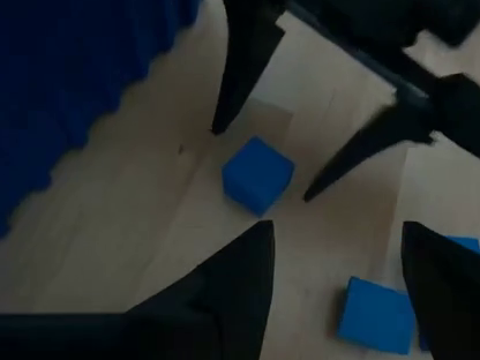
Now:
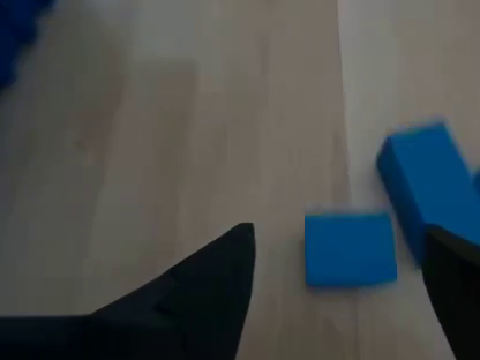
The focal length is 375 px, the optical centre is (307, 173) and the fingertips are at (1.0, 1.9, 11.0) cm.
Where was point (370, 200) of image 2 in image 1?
[395, 280]
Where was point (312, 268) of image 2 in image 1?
[345, 323]
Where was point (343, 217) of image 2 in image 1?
[375, 284]
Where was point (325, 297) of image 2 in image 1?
[342, 349]
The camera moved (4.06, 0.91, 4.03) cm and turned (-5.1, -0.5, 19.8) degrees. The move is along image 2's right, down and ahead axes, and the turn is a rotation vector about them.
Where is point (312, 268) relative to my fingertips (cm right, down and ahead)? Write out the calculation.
In image 1: (345, 323)
Lens distortion: small
Corrected for the turn = (345, 323) rotated by (5.1, 0.5, -19.8) degrees = (389, 265)
Shift in x = 389 - 312 = 77 px
Pixels from centre = 389 - 307 = 82 px
Depth = (focal length · move right - pixels from centre · move ahead) / shift = (375 · 4.06 - 82 · 4.03) / 77 = (1522.5 - 330.46) / 77 = 1192.04 / 77 = 15.5 cm
Right of the camera = (x - centre x) · depth / focal length = (312 - 307) · 15.5 / 375 = 0.2 cm
Down from the camera = (y - centre y) · depth / focal length = (268 - 173) · 15.5 / 375 = 3.9 cm
Offset = (right, down, depth) - fingertips = (0.2, 3.9, 15.5) - (1.0, 1.9, 11.0) = (-0.8, 2.0, 4.5) cm
If I closed now, would that point be between the fingertips? no
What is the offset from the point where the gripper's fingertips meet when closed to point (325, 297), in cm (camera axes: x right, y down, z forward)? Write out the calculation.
In image 1: (342, 349)
Lens distortion: small
Corrected for the turn = (342, 349) rotated by (5.1, 0.5, -19.8) degrees = (394, 289)
Shift in x = 394 - 325 = 69 px
Pixels from centre = 394 - 307 = 87 px
Depth = (focal length · move right - pixels from centre · move ahead) / shift = (375 · 4.06 - 87 · 4.03) / 69 = (1522.5 - 350.61) / 69 = 1171.89 / 69 = 17.0 cm
Right of the camera = (x - centre x) · depth / focal length = (325 - 307) · 17.0 / 375 = 0.8 cm
Down from the camera = (y - centre y) · depth / focal length = (297 - 173) · 17.0 / 375 = 5.6 cm
Offset = (right, down, depth) - fingertips = (0.8, 5.6, 17.0) - (1.0, 1.9, 11.0) = (-0.2, 3.7, 6.0) cm
If I closed now, would that point be between the fingertips? no
